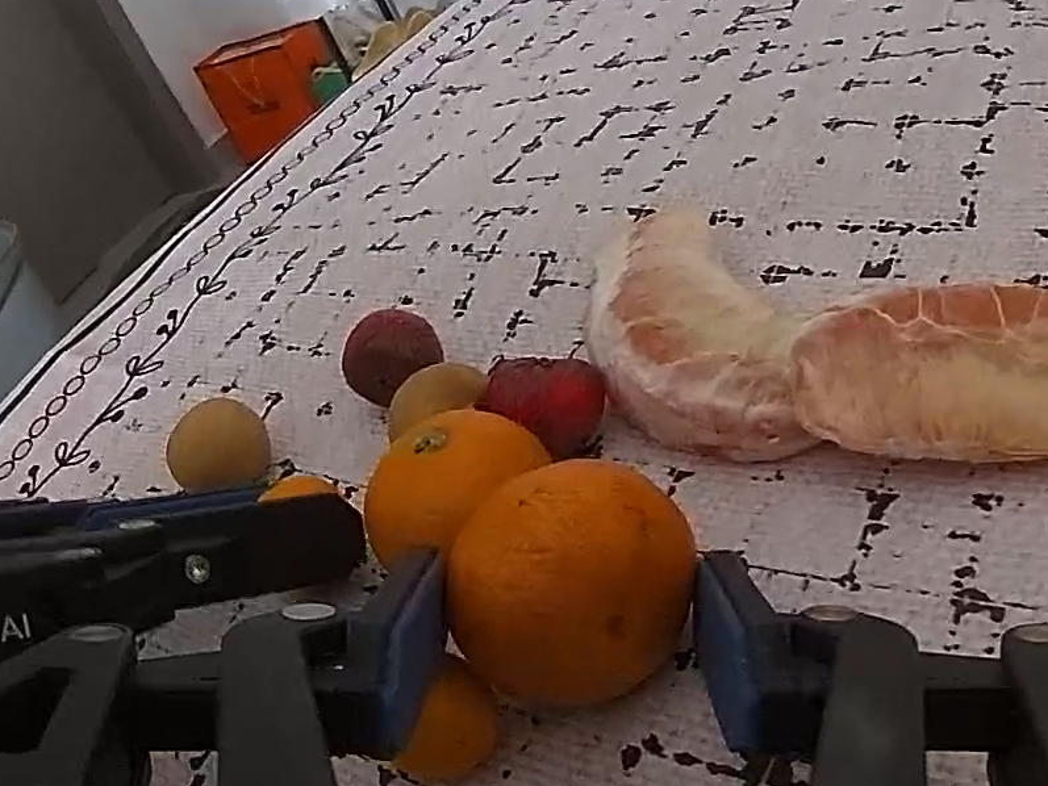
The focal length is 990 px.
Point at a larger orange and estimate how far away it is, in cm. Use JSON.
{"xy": [573, 567], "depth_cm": 14.9}
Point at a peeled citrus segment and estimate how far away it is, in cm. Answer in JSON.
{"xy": [690, 347], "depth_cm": 20.3}
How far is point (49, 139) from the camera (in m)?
2.399
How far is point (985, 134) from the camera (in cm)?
24.3
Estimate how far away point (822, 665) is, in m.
0.096
